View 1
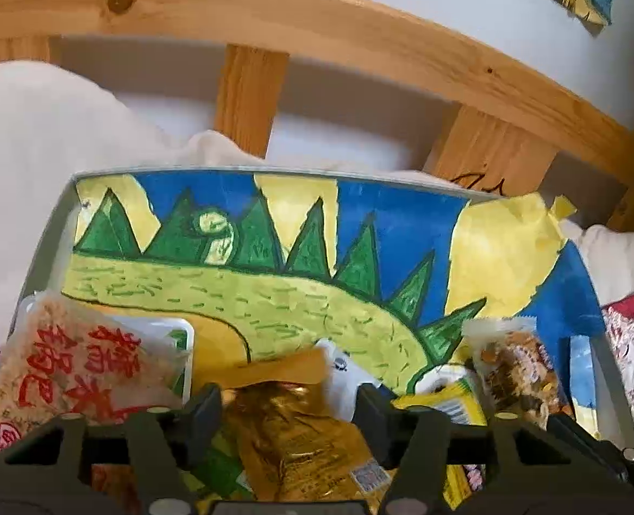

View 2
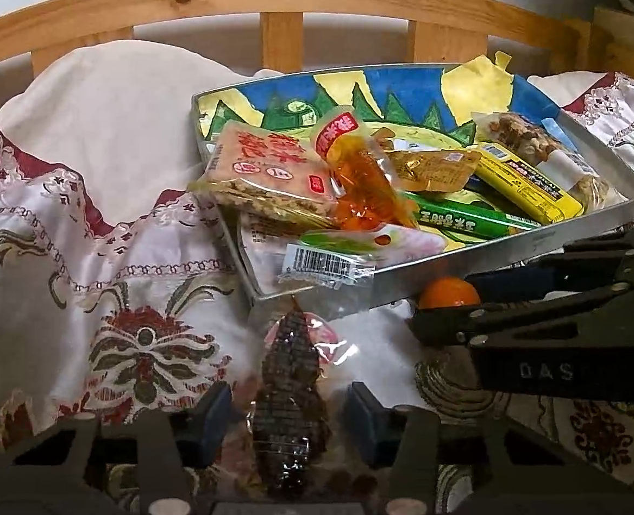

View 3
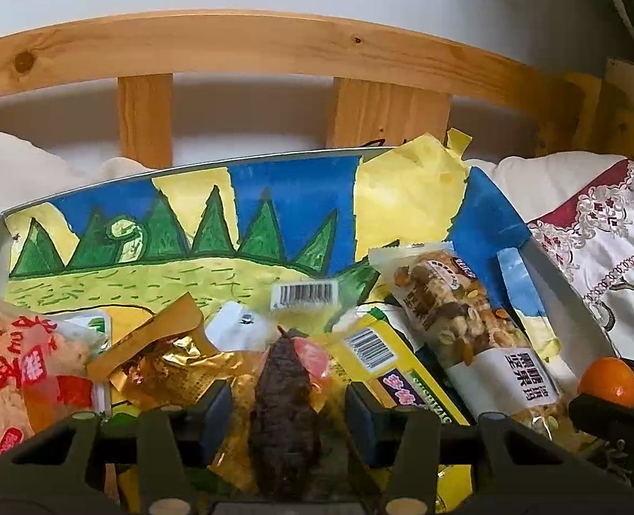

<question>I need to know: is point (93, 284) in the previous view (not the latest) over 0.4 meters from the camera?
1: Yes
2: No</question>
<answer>2</answer>
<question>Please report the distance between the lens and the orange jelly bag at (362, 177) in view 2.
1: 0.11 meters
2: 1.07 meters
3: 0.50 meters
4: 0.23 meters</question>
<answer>4</answer>
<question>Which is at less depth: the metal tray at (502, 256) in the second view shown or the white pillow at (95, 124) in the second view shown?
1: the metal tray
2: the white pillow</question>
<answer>1</answer>
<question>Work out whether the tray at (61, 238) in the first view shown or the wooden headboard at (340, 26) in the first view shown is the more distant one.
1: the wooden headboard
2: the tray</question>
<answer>1</answer>
